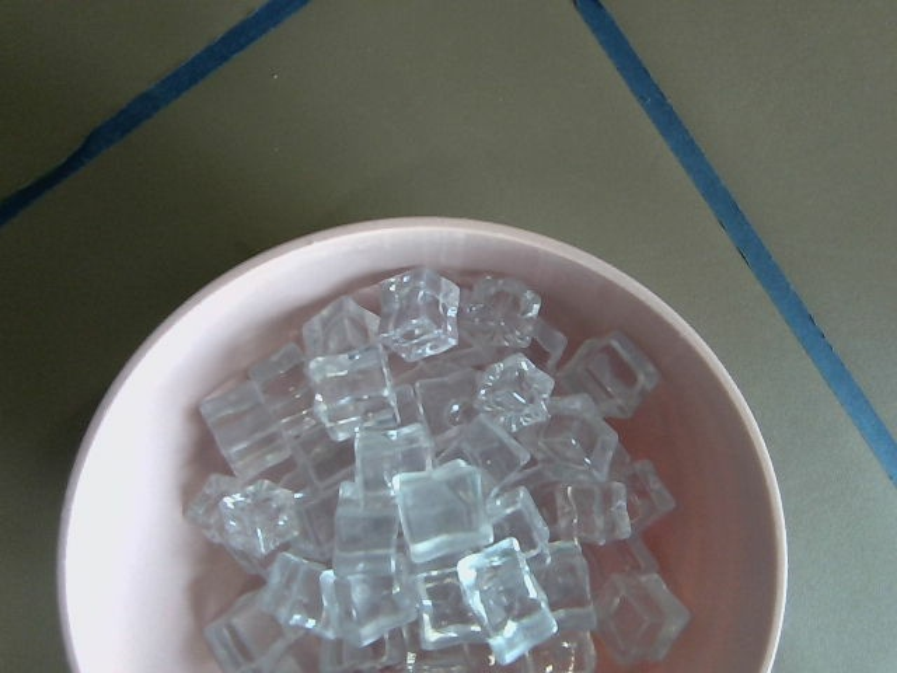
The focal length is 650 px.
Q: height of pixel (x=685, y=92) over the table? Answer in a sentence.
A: Its height is 0.0 cm.
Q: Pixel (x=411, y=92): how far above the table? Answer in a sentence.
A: Its height is 0.0 cm.
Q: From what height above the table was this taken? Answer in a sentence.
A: The camera is at 27.3 cm.
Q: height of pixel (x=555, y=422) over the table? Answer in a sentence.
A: It's 5.8 cm up.
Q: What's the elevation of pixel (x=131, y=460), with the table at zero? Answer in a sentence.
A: It's 7.8 cm up.
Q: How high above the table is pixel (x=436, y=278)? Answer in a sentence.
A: It's 5.7 cm up.
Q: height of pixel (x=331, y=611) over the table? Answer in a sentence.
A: Its height is 6.3 cm.
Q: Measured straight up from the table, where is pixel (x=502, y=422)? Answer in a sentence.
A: Its height is 5.9 cm.
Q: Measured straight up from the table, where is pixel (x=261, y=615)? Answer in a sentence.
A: Its height is 5.2 cm.
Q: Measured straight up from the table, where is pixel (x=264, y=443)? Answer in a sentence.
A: It's 5.3 cm up.
